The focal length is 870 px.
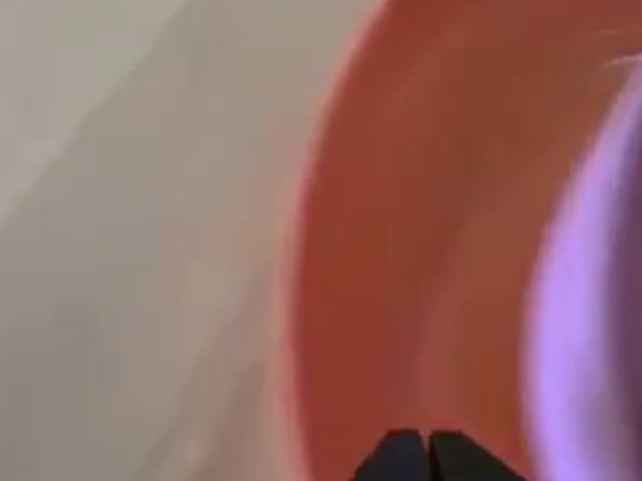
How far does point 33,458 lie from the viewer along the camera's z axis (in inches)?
6.78

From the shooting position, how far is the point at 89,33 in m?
0.20

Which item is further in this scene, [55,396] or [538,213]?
[538,213]

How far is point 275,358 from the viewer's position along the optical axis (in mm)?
189

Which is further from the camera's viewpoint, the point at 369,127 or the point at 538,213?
the point at 538,213

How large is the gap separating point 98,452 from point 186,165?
66mm

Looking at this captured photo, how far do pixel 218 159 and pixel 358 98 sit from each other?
0.04 m

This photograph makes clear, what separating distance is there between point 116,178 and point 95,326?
3.3 centimetres

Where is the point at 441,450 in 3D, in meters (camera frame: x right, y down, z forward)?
(0.014, 0.024, 0.097)

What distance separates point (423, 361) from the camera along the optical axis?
183 millimetres

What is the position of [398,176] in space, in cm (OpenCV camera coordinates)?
(1.7, -1.3, 18.6)

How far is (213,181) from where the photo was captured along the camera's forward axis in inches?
7.84

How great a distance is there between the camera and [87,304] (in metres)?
0.18

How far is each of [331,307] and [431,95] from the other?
5.5 centimetres

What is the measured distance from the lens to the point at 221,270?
0.19 meters

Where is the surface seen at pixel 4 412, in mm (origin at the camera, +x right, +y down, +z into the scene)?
(-63, 35, 174)

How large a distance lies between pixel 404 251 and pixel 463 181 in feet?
0.08

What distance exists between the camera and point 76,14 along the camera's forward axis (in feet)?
0.67

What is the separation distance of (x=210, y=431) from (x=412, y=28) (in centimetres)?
9.5

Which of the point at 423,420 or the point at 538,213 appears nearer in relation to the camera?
the point at 423,420

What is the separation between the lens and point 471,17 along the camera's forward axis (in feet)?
0.65
